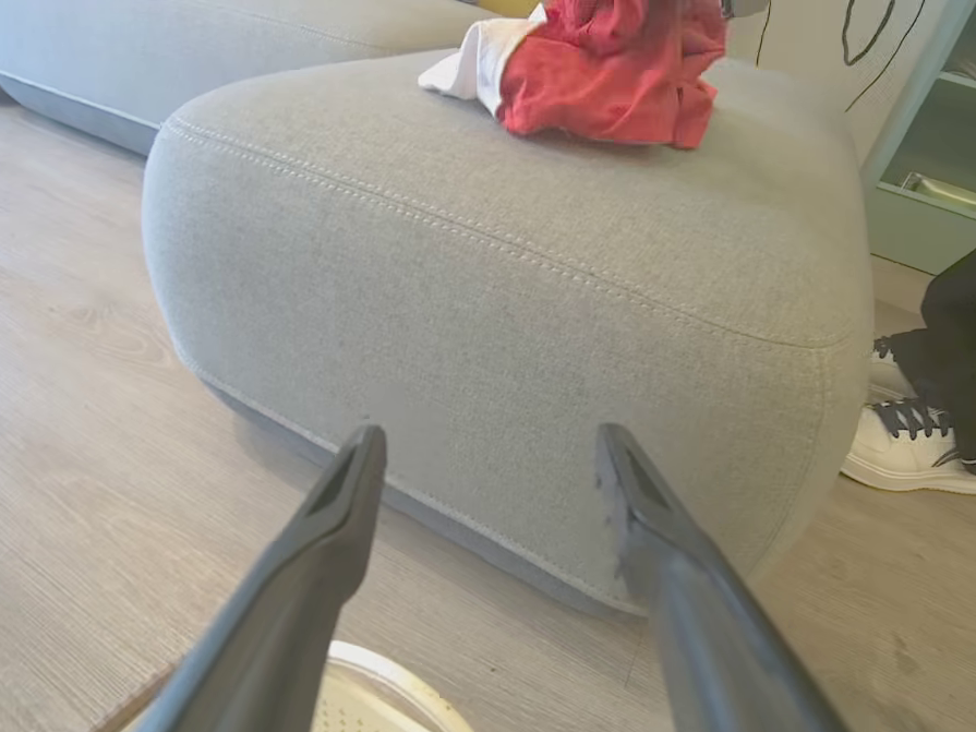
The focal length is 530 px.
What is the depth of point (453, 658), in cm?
44.6
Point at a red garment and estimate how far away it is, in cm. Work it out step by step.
Pixel: (603, 69)
Edge pixels: (509, 58), (700, 74)
Size in the image = sqrt((700 - 509)^2 + (74 - 58)^2) = 192 px
Actual size ≈ 13.3 cm
Distance from the camera = focal length * actual size / size in the image = 530 * 13.3 / 192 = 36.7 cm
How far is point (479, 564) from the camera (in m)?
0.52
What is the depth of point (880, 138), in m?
1.33
